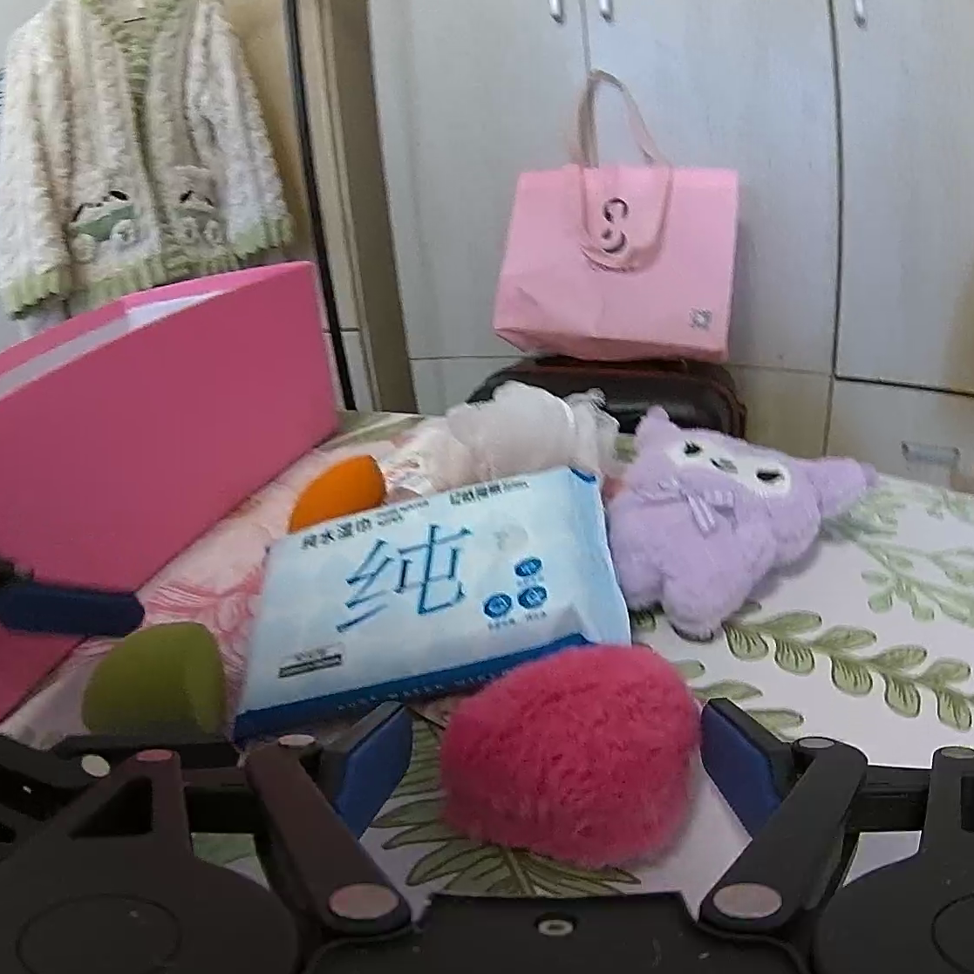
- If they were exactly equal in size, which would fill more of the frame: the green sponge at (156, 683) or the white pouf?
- The green sponge
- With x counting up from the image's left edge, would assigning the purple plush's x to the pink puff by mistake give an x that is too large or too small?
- Too large
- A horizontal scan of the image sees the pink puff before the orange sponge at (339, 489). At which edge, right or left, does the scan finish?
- Left
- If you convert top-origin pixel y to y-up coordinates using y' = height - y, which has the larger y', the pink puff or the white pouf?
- The white pouf
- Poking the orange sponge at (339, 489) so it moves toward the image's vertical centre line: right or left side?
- Left
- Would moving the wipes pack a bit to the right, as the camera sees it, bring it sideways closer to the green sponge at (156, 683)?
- No
